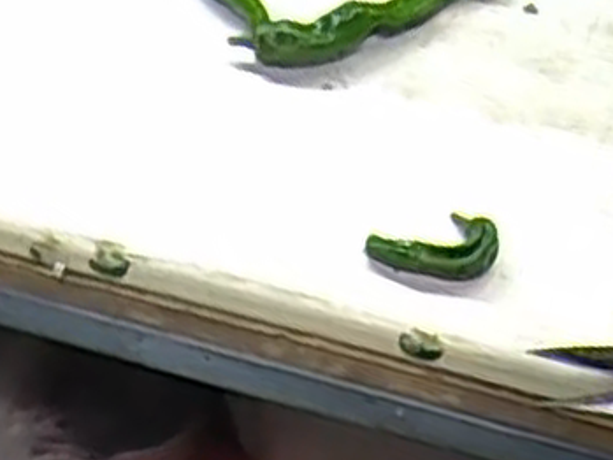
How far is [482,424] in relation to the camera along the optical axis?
0.462 metres

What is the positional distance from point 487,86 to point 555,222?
83mm

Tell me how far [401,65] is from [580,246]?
0.122 metres

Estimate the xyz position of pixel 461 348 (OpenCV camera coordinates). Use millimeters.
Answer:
(56, 43, 440)

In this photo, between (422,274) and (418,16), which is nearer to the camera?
(422,274)

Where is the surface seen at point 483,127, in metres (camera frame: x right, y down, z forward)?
(0.077, -0.045, 0.530)

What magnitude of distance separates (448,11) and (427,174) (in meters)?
0.106

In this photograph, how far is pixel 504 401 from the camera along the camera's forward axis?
1.480ft

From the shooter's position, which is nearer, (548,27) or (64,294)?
(64,294)

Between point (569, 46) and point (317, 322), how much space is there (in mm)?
210

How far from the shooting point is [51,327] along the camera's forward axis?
50.7 centimetres

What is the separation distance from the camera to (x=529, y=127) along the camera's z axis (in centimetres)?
54.4

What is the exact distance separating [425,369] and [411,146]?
0.389 ft

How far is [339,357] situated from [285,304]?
0.101 feet

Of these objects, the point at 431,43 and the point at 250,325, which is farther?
the point at 431,43

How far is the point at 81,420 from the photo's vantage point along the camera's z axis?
96.0 cm

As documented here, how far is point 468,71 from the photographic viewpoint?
1.844 feet

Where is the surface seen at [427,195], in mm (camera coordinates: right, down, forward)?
(51, -14, 514)

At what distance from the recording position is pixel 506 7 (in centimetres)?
59.0

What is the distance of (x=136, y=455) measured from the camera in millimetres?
985

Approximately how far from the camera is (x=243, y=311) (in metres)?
0.460
